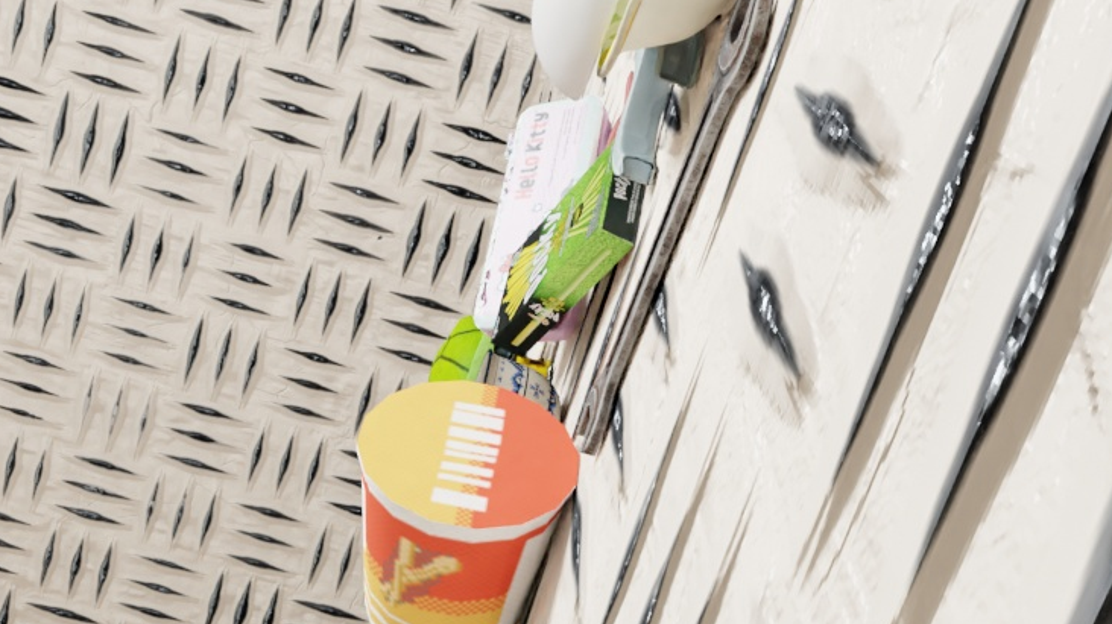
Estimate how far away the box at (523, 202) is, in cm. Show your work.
Opposite edges: (601, 100), (472, 319)
Physical size ~ 19.1 cm
Apparent size = sqrt((601 - 472)**2 + (319 - 100)**2) = 254 px
Focal length ~ 1390 px
Distance = focal length * physical size / apparent size = 1390 * 19.1 / 254 = 104.5 cm
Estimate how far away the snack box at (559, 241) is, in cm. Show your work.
Opposite edges: (639, 183), (493, 345)
Physical size ~ 14.3 cm
Apparent size = sqrt((639 - 493)**2 + (345 - 183)**2) = 218 px
Distance = focal length * physical size / apparent size = 1390 * 14.3 / 218 = 91.2 cm
